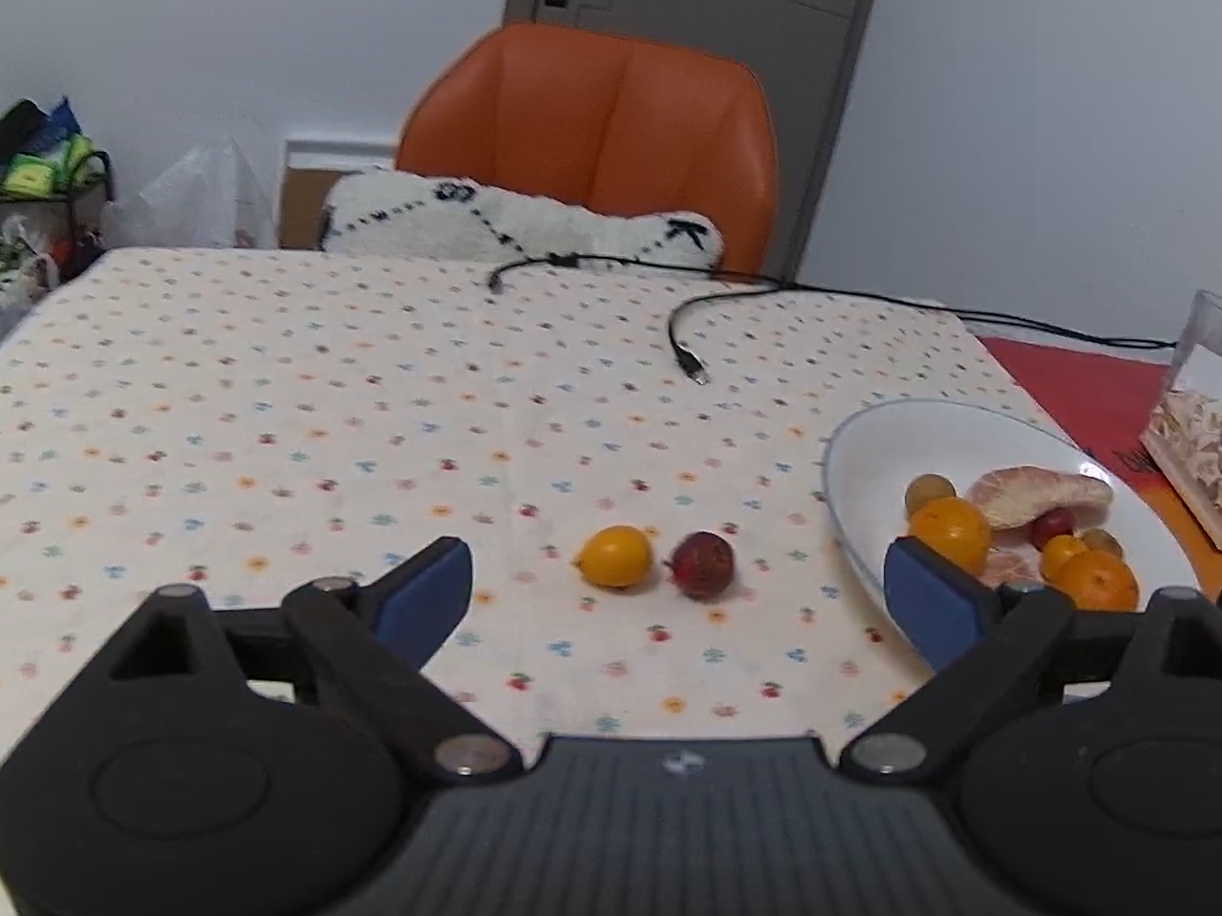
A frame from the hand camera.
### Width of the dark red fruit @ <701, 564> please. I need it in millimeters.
26 millimeters.

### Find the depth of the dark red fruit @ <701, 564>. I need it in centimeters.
26.6 centimeters.

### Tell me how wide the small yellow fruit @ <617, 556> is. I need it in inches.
1.2 inches.

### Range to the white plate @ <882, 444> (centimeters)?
35.0 centimeters.

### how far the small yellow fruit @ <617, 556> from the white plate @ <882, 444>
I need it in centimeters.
15.7 centimeters.

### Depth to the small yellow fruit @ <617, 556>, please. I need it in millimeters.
263 millimeters.

